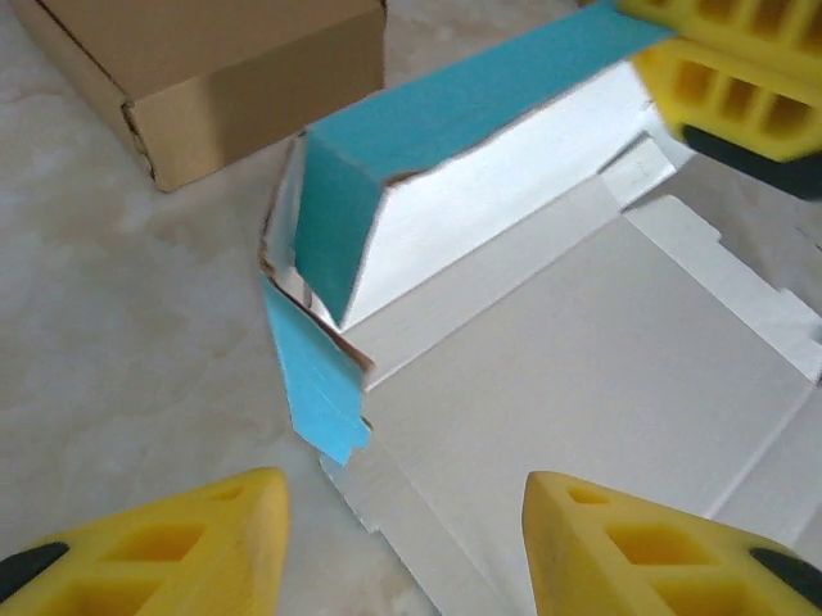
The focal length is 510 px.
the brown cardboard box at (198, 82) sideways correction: left by 10 centimeters
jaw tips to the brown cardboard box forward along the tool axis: 18 centimeters
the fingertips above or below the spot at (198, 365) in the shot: below
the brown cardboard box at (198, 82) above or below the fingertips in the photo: above
